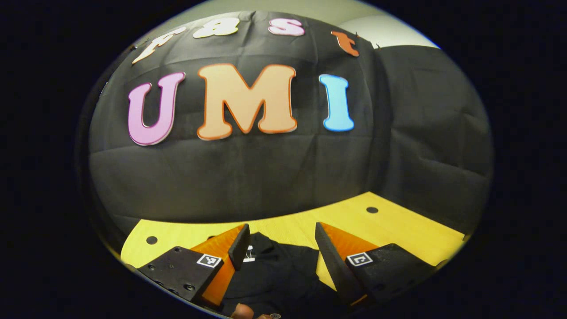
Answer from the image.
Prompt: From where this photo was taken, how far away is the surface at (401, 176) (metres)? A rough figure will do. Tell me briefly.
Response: The camera sees the surface at (401, 176) at a depth of 0.49 metres.

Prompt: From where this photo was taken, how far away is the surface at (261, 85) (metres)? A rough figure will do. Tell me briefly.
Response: The camera sees the surface at (261, 85) at a depth of 0.40 metres.

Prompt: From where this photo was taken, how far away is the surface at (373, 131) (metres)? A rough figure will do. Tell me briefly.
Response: The camera sees the surface at (373, 131) at a depth of 0.55 metres.

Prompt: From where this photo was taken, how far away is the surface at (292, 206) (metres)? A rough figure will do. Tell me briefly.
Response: The camera sees the surface at (292, 206) at a depth of 0.50 metres.

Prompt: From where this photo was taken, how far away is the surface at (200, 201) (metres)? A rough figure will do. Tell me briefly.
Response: The camera sees the surface at (200, 201) at a depth of 0.41 metres.

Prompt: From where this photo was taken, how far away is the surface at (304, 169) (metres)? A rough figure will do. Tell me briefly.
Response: The camera sees the surface at (304, 169) at a depth of 0.49 metres.

